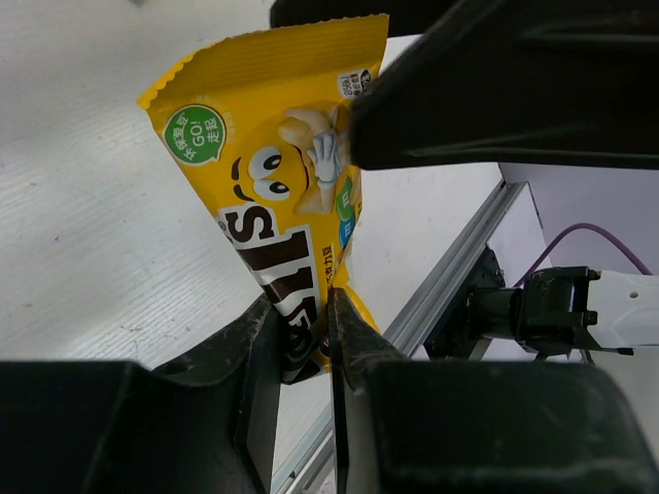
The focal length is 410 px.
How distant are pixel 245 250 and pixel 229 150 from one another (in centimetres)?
2.6

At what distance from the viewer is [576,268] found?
407 mm

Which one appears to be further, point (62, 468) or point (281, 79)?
point (281, 79)

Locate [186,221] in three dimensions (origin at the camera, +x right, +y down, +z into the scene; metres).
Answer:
(-0.091, -0.020, 0.272)

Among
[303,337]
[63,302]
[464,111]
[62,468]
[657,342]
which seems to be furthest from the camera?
[657,342]

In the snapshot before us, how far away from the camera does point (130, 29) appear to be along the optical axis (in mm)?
254

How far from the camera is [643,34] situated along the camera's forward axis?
7.2 cm

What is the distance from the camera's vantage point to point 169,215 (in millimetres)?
264

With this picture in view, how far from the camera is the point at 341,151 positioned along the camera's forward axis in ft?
0.33

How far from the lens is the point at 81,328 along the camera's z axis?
0.23 metres

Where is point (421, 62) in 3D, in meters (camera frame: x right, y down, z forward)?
(0.017, -0.032, 0.069)

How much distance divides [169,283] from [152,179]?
68mm

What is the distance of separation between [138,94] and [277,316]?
0.700 ft

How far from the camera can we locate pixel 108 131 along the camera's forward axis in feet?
0.79

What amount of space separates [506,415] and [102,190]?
0.26m

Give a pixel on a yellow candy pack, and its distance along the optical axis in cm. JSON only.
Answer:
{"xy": [270, 175], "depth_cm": 9.4}

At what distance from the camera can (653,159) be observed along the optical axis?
8.6 cm

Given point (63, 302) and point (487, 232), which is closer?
point (63, 302)
